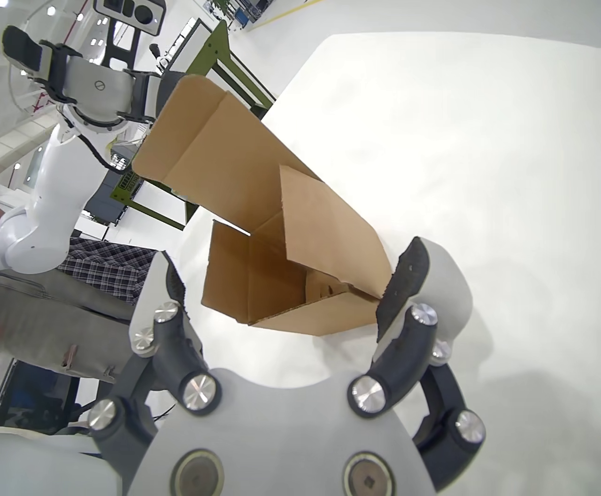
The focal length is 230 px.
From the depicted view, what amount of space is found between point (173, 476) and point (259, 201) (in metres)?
0.14

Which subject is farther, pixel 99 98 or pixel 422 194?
pixel 99 98

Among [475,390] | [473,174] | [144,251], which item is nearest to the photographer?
[475,390]

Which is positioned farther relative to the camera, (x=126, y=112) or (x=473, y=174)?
(x=126, y=112)

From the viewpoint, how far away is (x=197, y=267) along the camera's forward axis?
0.47 m

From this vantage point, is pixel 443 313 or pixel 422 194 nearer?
pixel 443 313

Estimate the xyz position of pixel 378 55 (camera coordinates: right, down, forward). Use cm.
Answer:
(12.0, -25.4, 29.6)

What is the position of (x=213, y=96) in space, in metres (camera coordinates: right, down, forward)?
(-0.038, -0.068, 0.106)

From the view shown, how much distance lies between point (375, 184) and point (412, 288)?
0.542 ft

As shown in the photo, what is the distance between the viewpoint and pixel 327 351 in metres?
0.19

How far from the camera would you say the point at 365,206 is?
0.22 meters

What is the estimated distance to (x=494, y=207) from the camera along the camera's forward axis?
14.3 cm

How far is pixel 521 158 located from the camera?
14.0cm

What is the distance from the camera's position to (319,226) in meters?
0.12

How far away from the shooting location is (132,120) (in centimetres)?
22.4

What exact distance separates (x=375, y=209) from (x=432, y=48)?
202 millimetres

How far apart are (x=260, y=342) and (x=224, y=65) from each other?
1000 mm

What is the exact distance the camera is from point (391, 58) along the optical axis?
27.4cm

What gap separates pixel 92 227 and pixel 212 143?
7.21 meters

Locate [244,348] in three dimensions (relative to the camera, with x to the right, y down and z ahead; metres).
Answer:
(-0.058, 0.133, 0.270)

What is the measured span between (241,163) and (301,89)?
383mm

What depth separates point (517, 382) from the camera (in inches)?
4.15

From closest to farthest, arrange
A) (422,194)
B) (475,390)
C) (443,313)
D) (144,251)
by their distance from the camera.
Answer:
(443,313)
(475,390)
(422,194)
(144,251)
